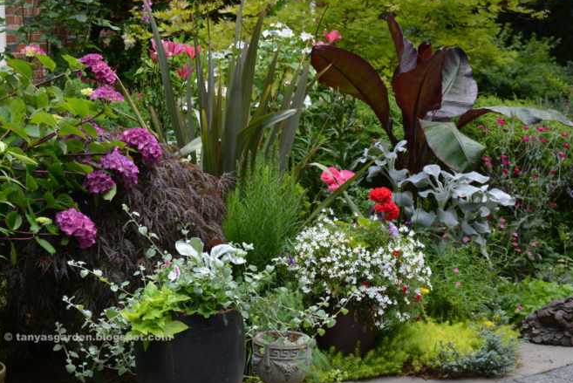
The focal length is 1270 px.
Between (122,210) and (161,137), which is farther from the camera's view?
(161,137)

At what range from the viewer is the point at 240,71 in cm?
870

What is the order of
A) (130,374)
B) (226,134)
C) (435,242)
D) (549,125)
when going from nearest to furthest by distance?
(130,374) < (226,134) < (435,242) < (549,125)

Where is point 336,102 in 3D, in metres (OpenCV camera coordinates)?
(0.45, -0.80, 11.48)

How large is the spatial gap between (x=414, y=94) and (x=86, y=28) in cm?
421

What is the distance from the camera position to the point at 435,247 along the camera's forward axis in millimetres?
9927

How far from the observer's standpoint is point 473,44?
14.8 m

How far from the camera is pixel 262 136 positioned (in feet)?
30.0

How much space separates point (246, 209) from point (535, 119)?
12.0ft

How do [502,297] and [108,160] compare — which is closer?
[108,160]

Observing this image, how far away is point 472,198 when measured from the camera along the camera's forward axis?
33.6ft

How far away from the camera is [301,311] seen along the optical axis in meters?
7.04

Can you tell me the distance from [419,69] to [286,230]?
2.71 m

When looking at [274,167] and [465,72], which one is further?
[465,72]

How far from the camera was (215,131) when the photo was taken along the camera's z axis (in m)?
8.52

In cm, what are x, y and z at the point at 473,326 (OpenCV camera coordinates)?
(125, 91, 854)

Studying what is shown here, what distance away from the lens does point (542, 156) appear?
12018 mm

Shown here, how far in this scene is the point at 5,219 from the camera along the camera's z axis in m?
5.67

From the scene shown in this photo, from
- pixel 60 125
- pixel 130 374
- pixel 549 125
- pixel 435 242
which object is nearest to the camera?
pixel 60 125

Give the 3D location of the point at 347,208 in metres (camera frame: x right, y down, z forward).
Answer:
(0.52, 0.15, 10.89)

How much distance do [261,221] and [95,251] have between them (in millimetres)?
2120

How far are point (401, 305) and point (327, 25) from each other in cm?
704

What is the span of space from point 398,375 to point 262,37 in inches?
241
